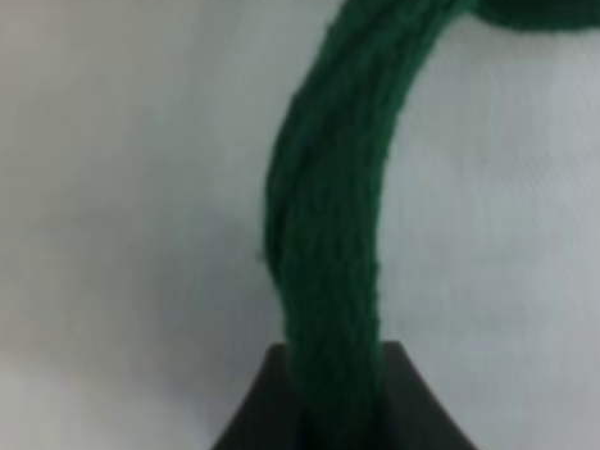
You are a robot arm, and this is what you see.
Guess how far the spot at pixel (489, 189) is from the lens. 5.8 in.
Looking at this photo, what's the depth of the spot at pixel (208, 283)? 6.1 in.
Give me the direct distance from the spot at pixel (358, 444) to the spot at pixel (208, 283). 2.5 in.
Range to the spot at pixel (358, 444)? 3.9 in.
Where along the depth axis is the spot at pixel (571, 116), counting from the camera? 5.6 in.
